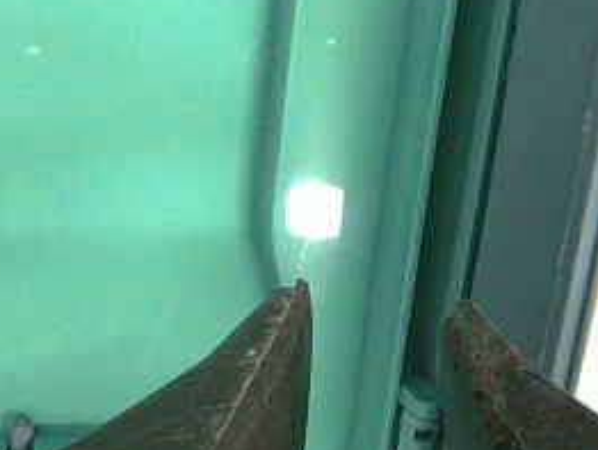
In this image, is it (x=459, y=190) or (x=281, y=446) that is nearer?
(x=281, y=446)

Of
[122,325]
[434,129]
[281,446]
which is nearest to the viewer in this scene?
[281,446]

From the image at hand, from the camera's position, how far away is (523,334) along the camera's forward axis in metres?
0.167

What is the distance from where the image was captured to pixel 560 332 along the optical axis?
0.160 m

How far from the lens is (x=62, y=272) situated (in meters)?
0.196

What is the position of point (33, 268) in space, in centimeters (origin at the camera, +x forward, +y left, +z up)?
(19.4, 5.5, -0.9)

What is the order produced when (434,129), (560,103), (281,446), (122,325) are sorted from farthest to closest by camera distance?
(122,325), (434,129), (560,103), (281,446)

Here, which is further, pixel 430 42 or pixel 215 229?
pixel 215 229

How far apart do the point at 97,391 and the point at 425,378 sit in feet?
0.241

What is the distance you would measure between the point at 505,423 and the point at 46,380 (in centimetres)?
13.9

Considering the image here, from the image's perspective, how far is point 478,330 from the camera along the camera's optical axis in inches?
4.74

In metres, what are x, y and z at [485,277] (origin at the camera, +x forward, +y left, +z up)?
(0.178, -0.037, -0.011)

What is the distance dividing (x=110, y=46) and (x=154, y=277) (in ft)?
0.166

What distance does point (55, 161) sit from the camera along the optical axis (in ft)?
0.617

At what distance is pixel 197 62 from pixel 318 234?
0.044 meters

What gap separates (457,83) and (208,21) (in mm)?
53

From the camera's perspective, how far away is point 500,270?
17.4cm

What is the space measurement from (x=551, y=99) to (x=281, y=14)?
0.059 m

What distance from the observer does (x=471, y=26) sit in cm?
17.9

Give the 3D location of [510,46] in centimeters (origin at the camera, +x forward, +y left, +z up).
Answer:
(17.0, -4.1, 3.5)

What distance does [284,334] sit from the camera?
120mm

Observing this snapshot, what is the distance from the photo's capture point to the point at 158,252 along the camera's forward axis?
19.9 centimetres

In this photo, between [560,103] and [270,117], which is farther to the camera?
[270,117]
